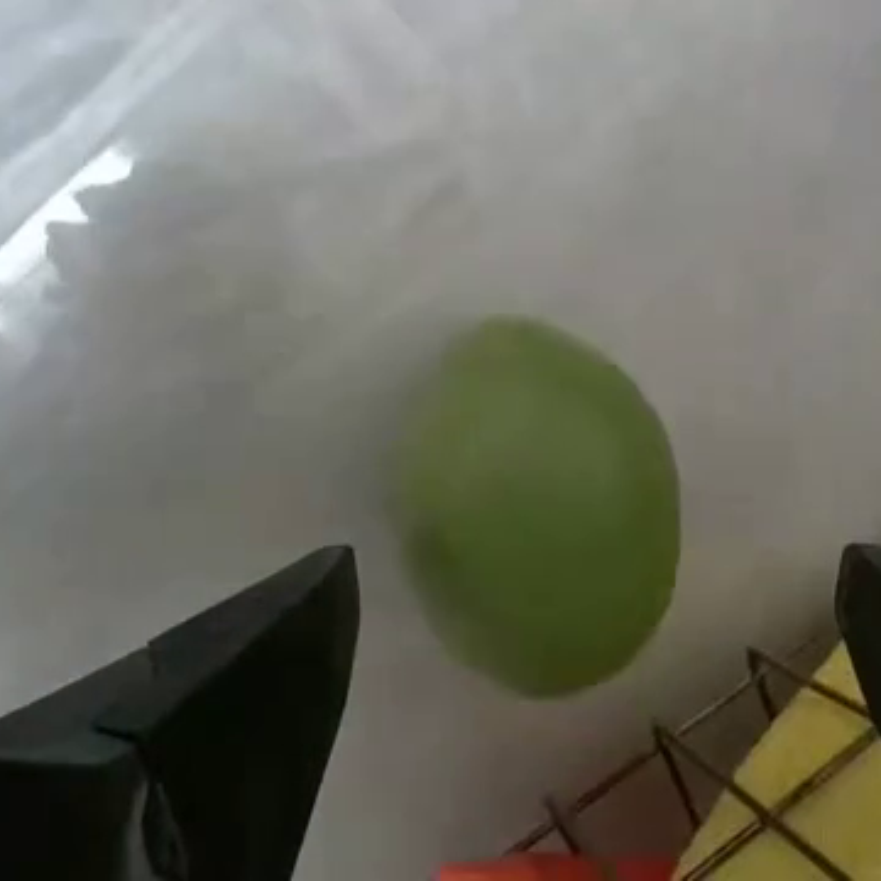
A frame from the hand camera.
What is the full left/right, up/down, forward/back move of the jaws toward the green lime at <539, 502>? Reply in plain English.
Approximately 0.3 in to the left, 0.1 in up and 0.8 in forward.
